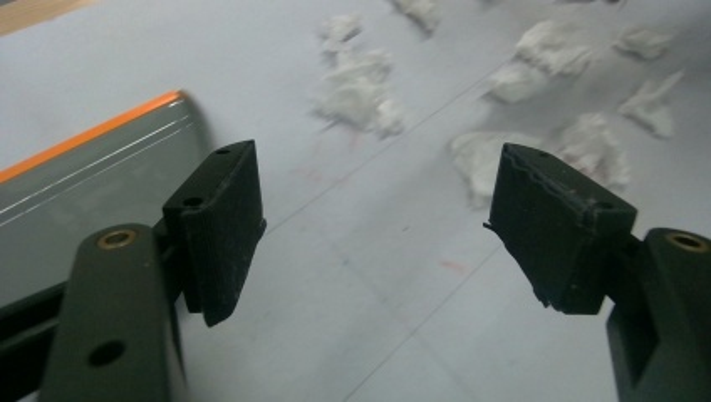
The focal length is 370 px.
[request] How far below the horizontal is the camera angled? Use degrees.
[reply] 60 deg
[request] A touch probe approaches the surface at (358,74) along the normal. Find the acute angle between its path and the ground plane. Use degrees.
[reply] 79 deg
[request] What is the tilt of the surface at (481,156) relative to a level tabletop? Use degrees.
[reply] 13 deg
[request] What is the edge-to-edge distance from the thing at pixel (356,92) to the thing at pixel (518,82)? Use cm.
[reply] 6.4 cm
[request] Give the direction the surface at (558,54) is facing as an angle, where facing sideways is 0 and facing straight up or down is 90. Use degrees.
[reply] 87 deg
